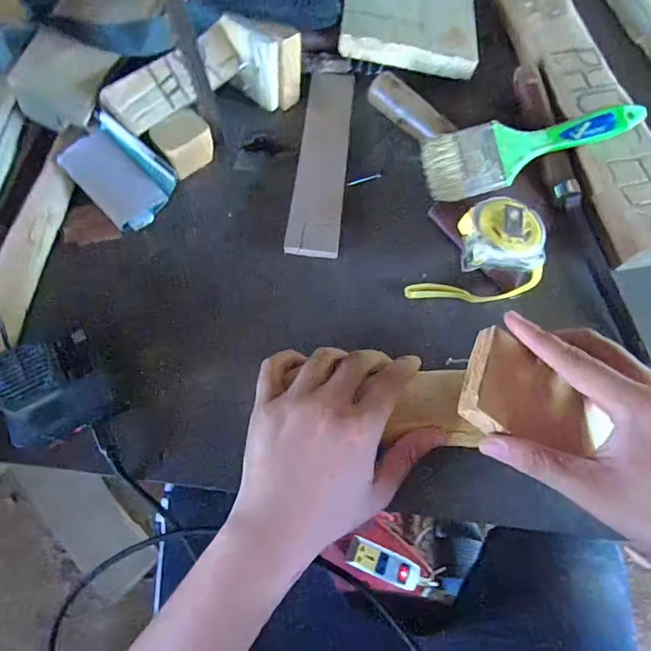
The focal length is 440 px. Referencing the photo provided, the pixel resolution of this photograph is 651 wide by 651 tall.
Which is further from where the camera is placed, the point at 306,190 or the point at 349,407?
the point at 306,190

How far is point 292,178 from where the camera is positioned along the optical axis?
0.425m

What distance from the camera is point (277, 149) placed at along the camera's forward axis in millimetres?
450

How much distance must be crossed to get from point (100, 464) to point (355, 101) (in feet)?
1.372

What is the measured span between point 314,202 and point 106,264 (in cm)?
19.3

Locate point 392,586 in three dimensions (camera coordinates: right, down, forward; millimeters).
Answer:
(114, 447, 756)

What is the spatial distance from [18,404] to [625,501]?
1.269 ft

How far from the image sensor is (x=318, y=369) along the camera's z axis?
0.979ft

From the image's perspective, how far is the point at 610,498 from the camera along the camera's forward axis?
246 millimetres

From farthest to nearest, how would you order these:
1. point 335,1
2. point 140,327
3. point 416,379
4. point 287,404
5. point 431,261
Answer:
1. point 335,1
2. point 431,261
3. point 140,327
4. point 416,379
5. point 287,404

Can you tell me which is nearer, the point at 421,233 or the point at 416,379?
the point at 416,379

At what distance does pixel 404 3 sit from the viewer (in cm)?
47.7

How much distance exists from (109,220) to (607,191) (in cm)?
45.2

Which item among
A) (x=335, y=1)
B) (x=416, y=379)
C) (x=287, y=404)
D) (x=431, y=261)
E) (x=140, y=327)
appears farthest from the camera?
(x=335, y=1)

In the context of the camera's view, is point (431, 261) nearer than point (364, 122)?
Yes

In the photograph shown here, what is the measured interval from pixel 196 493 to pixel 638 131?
20.08 inches

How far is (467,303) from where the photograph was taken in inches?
15.17

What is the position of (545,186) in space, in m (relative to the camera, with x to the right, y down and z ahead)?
(0.209, -0.132, 0.419)

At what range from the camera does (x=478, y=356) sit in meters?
0.295

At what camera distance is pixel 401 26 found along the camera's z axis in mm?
456

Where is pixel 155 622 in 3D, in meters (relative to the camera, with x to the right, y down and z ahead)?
(-0.102, 0.179, 0.266)

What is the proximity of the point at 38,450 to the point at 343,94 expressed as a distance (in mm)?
436

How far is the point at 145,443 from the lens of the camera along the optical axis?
33.9cm
